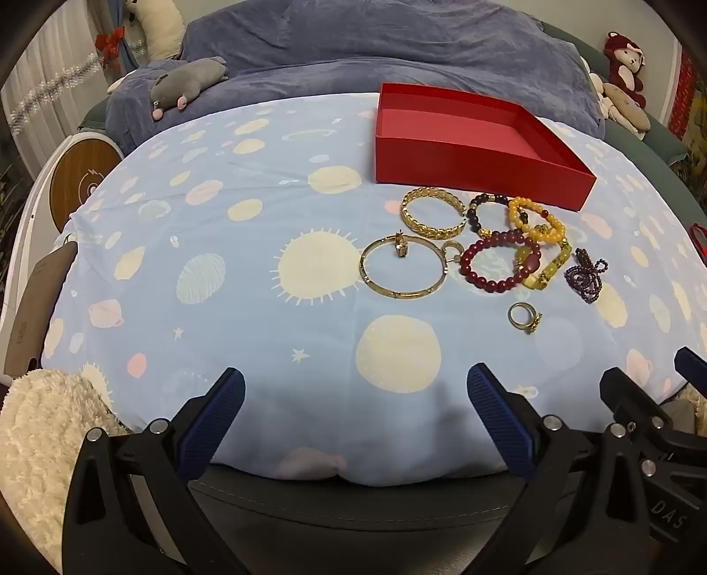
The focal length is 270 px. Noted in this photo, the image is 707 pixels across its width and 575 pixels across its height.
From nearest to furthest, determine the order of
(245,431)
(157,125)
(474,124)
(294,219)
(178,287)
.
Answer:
1. (245,431)
2. (178,287)
3. (294,219)
4. (474,124)
5. (157,125)

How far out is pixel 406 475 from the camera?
11.3cm

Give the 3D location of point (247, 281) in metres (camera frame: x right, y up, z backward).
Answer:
(-0.078, 0.005, -0.188)

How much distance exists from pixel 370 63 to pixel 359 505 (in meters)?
1.247

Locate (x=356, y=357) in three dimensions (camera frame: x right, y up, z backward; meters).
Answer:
(0.002, -0.040, -0.152)

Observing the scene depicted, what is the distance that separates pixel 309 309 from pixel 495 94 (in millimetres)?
1073

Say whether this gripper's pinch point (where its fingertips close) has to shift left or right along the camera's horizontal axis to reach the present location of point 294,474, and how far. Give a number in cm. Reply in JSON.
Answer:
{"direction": "left", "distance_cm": 3.1}

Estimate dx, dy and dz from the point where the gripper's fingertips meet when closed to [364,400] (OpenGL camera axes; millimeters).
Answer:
(6, -25, -7)

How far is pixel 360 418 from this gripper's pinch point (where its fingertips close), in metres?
0.034

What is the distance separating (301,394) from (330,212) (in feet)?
0.494

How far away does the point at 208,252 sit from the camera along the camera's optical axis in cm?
20.6

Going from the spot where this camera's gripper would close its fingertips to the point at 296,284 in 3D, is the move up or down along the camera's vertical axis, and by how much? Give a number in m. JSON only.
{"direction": "up", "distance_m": 0.037}

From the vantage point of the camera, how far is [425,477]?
11.2cm

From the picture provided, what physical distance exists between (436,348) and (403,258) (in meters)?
0.070

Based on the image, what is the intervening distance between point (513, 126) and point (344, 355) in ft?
1.555

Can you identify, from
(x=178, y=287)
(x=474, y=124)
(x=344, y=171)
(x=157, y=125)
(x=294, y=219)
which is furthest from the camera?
(x=157, y=125)

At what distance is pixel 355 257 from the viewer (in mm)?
195

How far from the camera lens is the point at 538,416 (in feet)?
0.215

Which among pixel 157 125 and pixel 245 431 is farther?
pixel 157 125

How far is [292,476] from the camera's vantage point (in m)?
0.115

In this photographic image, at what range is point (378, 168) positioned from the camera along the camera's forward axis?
23.3cm

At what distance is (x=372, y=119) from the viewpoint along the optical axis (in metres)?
0.352

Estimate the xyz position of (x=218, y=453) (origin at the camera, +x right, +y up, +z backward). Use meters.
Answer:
(-0.077, -0.094, -0.120)

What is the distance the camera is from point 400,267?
0.188 m

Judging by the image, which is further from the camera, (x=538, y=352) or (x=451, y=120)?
(x=451, y=120)

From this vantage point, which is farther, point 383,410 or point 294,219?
point 294,219

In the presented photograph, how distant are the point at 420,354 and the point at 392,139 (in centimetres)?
17.4
